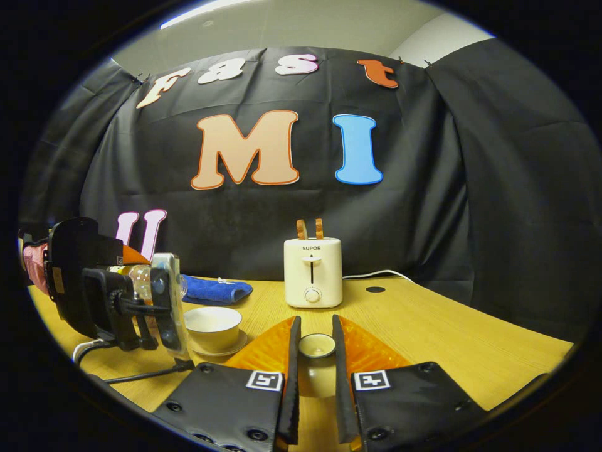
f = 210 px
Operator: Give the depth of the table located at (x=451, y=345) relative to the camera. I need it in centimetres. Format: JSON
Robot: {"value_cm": 18.9}
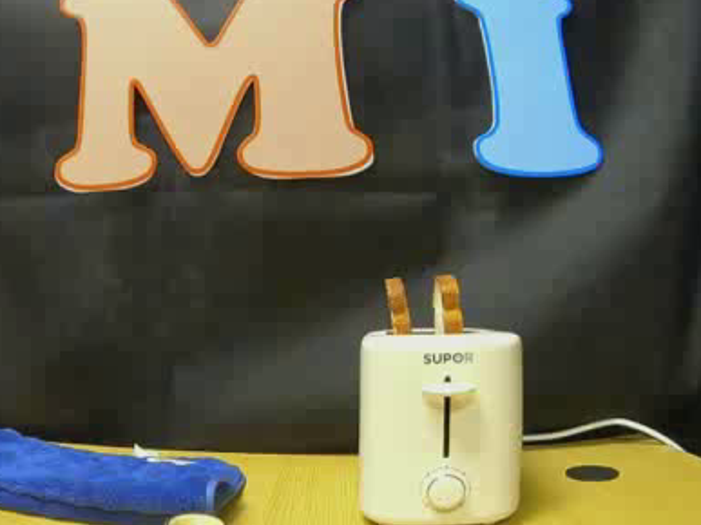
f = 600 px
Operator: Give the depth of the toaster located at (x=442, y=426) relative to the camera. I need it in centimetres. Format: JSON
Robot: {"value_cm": 43.5}
